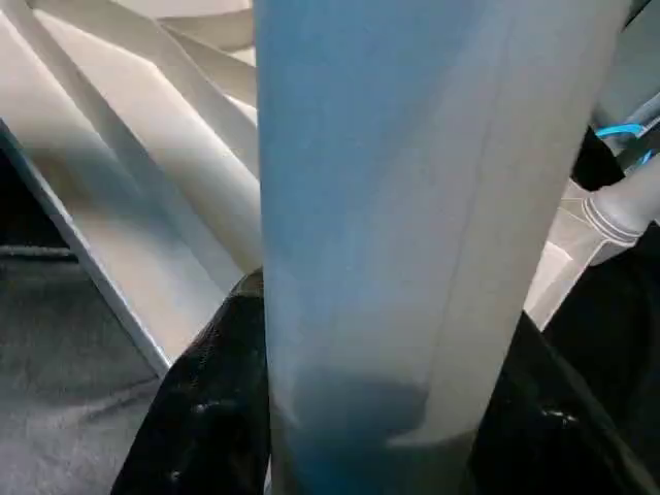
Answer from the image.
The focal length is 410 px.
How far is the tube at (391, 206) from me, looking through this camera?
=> 53 mm
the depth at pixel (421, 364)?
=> 63 mm
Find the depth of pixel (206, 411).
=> 63 mm
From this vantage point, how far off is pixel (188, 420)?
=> 62 mm
